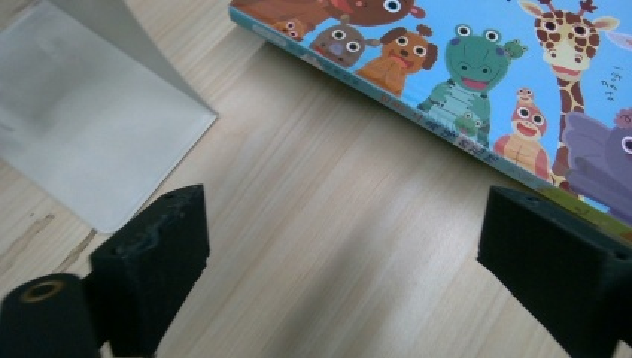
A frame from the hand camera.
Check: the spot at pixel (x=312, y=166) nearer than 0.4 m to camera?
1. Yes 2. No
1
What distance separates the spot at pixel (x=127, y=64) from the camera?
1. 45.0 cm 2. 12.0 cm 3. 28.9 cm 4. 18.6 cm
4
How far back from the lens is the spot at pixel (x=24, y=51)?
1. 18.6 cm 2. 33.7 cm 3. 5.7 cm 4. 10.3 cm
1
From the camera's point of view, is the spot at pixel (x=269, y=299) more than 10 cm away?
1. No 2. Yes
2
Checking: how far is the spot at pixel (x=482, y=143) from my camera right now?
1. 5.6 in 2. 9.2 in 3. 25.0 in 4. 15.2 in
1
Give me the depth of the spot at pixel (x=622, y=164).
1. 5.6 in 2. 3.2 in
1
